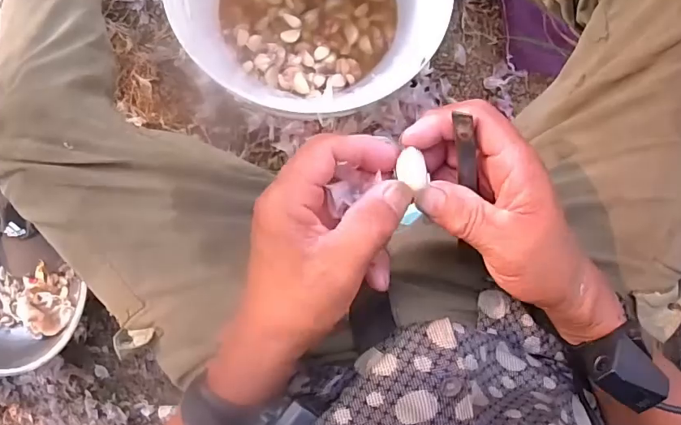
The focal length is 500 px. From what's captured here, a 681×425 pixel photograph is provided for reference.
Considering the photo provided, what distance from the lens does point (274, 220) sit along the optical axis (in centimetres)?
27.5

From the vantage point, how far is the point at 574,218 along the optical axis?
1.184 ft

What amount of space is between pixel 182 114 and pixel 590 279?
64.3 centimetres

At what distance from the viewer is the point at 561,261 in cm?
27.7

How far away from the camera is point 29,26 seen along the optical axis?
1.618 feet

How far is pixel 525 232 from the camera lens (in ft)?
0.895

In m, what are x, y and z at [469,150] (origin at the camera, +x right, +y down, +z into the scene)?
(0.076, -0.037, 0.283)

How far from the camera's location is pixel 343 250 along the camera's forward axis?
268 mm

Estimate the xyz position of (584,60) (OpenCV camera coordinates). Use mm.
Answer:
(214, -137, 384)

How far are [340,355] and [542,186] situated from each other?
18.1 cm

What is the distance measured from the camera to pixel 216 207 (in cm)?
42.9

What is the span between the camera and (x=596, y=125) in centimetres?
35.7

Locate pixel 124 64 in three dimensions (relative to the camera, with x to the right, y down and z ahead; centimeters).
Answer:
(-33.6, -25.4, 74.1)

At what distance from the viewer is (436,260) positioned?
1.287ft
